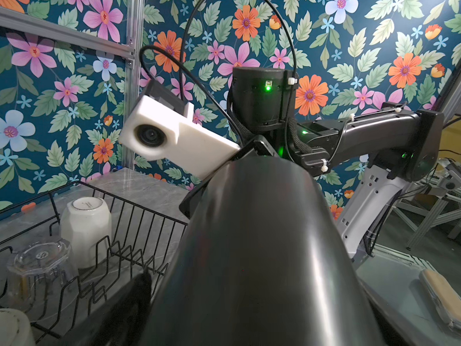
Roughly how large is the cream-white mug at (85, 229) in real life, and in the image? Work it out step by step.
True span ≈ 12.8 cm
Endpoints: (84, 197), (87, 267)
Span in the image = √((87 - 84)² + (267 - 197)²) = 70 px
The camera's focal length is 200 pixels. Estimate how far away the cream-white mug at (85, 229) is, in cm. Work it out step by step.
Depth = focal length × true span / span in the image = 200 × 12.8 / 70 = 36.6 cm
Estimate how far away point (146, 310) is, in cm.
8.5
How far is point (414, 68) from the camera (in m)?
0.59
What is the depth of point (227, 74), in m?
0.67
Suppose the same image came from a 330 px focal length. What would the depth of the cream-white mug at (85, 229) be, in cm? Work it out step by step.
Depth = focal length × true span / span in the image = 330 × 12.8 / 70 = 60.3 cm
